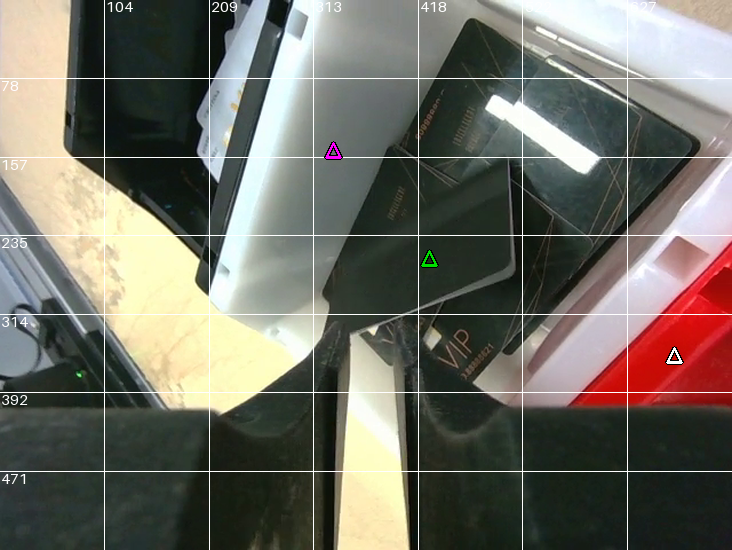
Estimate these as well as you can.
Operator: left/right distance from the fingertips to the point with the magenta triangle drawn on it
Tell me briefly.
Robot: About 1.3 cm to the left, I think.
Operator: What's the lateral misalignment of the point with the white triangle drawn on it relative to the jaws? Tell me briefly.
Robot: Best guess: 6.3 cm to the right.
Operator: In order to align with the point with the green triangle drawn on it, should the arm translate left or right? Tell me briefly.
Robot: Right, as far as I can tell.
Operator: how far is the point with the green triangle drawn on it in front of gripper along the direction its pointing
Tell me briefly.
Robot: Approximately 2.9 cm.
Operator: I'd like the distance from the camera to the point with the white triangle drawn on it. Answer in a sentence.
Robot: It's 9.1 cm away.
